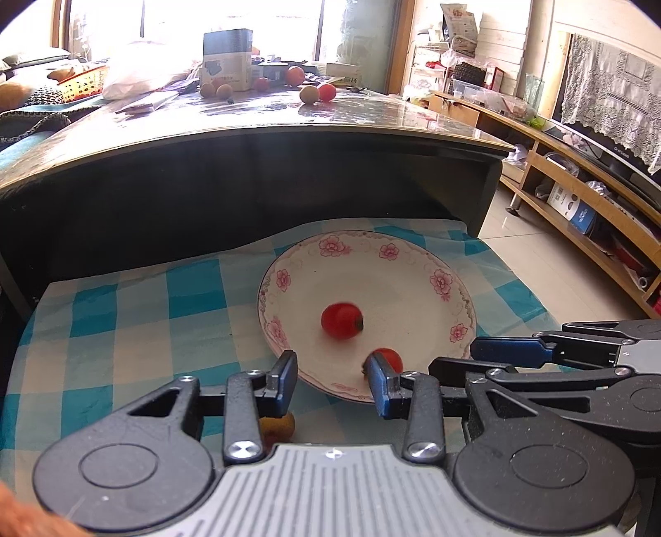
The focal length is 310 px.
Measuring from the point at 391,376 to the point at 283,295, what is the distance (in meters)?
0.166

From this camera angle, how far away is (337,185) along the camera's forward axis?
30.0 cm

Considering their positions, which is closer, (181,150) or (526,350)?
(526,350)

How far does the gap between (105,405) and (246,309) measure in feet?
0.500

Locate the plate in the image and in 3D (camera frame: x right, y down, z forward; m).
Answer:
[450,285], at (0.110, -0.001, 0.273)

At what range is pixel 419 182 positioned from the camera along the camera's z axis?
0.333 meters

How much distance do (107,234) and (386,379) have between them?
11.12 inches

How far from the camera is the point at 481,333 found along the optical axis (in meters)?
0.272

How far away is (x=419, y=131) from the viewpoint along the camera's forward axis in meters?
0.266

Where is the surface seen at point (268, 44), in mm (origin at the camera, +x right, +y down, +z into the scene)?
(-514, -1936, 1860)

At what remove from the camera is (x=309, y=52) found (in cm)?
200.5

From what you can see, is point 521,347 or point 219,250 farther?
point 219,250

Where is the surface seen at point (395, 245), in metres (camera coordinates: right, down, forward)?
(0.064, -0.041, 0.307)

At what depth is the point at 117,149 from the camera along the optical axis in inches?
7.12

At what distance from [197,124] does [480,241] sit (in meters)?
0.355

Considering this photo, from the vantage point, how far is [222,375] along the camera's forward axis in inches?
8.69

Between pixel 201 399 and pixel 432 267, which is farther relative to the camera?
pixel 432 267

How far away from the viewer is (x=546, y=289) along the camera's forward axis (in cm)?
81.2
